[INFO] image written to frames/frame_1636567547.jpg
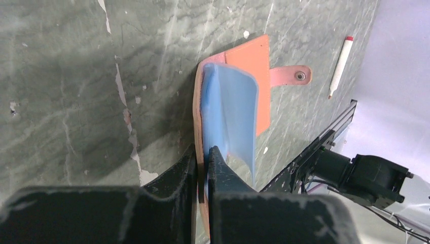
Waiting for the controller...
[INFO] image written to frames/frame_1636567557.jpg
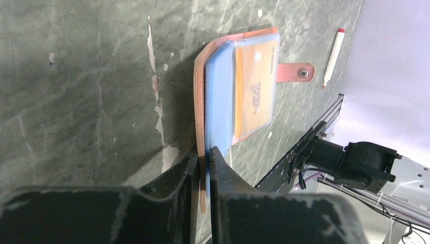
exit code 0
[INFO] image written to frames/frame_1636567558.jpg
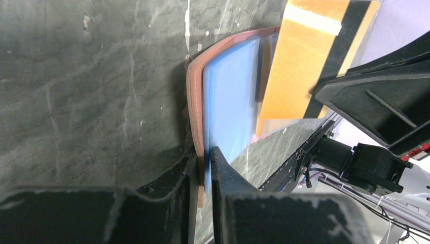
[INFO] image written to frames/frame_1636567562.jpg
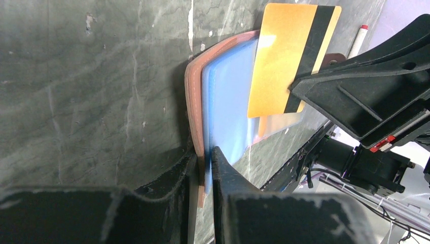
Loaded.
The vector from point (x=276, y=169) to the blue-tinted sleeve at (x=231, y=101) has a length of 21.7 cm.
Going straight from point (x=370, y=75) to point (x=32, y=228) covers 19.9 cm.
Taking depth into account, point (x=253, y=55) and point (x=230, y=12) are 3.3 cm apart.
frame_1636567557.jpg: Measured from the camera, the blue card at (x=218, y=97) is 15.8 cm away.
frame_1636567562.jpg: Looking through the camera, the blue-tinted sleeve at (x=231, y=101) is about 14.2 cm away.
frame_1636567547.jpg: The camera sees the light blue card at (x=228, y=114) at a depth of 17.0 cm.
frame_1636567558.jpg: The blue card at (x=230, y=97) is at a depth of 14.4 cm.
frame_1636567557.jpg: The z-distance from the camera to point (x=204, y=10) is 14.5 cm.
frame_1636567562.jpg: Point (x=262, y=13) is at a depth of 15.1 cm.
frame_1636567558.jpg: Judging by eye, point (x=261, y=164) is 27.2 cm from the camera.
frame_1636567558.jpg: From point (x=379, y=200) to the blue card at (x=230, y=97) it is 78.5 cm.
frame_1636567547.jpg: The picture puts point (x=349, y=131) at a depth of 67.6 cm.
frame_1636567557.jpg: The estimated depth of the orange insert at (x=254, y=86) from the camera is 21.5 cm.
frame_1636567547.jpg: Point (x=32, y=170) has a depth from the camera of 10.8 cm.
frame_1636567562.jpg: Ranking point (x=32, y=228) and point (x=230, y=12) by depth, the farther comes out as point (x=230, y=12).
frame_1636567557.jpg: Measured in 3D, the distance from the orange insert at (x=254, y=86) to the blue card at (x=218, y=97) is 7.0 cm.
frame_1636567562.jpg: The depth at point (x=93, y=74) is 8.4 cm.
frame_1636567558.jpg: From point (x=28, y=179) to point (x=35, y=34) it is 5.3 cm.
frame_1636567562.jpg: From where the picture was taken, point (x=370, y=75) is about 16.1 cm away.
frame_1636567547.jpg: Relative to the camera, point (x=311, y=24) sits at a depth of 27.5 cm.
